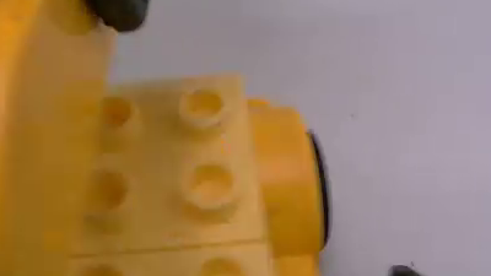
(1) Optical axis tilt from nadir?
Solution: 39 degrees
